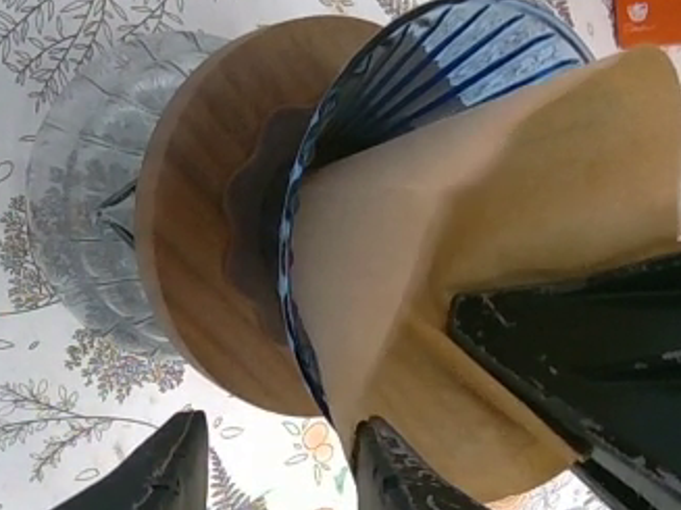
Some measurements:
**Could you estimate how far the spot at (559, 498) is from the camera? Use mm.**
444 mm

**How much distance lies between the spot at (584, 113) and the spot at (473, 65), point to point? Use mm.**
25 mm

**How far back is the spot at (7, 261) relative to the spot at (465, 234), as seen by the camera? Use mm.**
72 mm

